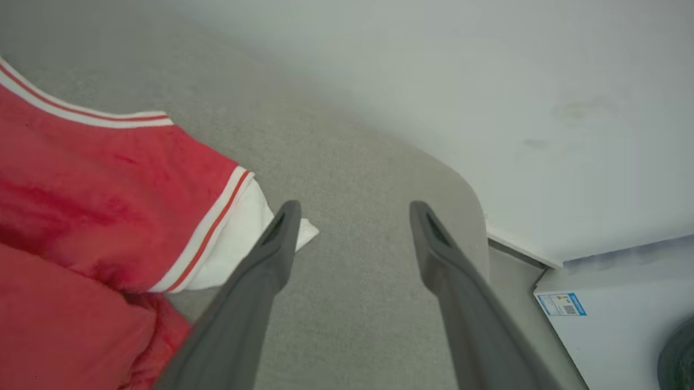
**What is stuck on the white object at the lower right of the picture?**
A blue and white label

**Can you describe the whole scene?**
A red garment with white trim lies on a grey fabric-like surface, with a bit of white cloth showing beneath it. Two dark gripper fingers reach in from the bottom of the picture. A pale wall fills the upper right, and a white object with a blue and white label sits at the right edge.

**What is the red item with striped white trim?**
It is a piece of red fabric that looks like a garment.

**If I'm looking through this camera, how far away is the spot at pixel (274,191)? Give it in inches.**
roughly 10.2 inches

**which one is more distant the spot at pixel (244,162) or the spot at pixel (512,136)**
the spot at pixel (512,136)

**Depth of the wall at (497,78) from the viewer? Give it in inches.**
roughly 15.7 inches

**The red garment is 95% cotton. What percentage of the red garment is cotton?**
95%

